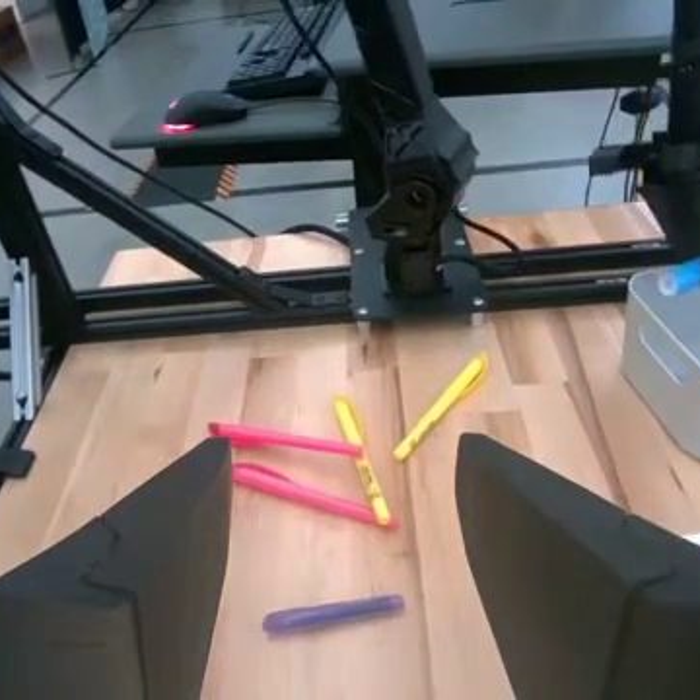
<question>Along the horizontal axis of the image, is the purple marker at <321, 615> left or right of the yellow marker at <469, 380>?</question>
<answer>left</answer>
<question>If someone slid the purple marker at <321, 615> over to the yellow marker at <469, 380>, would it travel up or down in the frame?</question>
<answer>up</answer>
